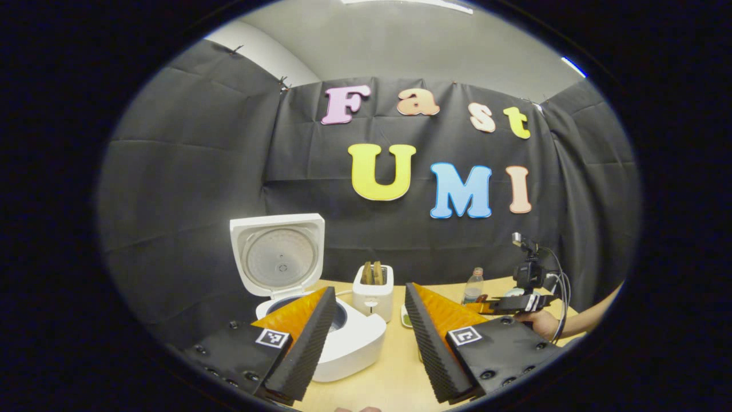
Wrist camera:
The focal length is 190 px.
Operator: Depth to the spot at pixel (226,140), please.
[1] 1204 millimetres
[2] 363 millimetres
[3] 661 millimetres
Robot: 3
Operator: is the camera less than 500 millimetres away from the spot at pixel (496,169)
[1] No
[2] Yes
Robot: 1
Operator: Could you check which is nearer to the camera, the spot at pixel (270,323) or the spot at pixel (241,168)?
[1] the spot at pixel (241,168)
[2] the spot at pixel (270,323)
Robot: 2
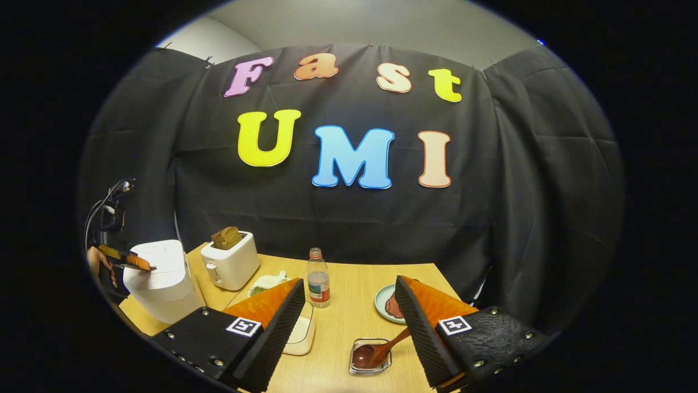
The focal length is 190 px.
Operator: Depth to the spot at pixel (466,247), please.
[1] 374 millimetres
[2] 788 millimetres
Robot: 2
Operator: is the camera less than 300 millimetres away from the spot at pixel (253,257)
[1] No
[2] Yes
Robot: 1
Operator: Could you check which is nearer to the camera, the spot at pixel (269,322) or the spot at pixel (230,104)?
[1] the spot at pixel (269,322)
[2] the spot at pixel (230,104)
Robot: 1
